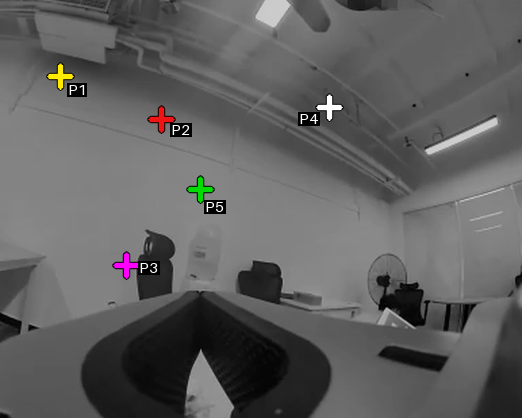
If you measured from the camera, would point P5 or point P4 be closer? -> point P5
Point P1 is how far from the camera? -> 1.30 metres
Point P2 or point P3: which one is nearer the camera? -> point P3
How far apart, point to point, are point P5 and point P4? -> 2.61 metres
